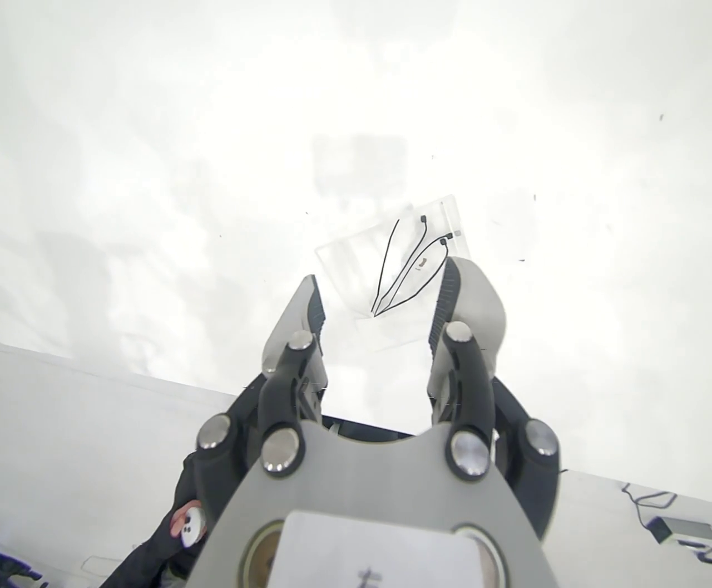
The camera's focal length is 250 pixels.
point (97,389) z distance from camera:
128.4 cm
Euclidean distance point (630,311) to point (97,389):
205.8 cm
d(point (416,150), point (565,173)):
10.0 cm
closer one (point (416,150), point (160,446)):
point (416,150)
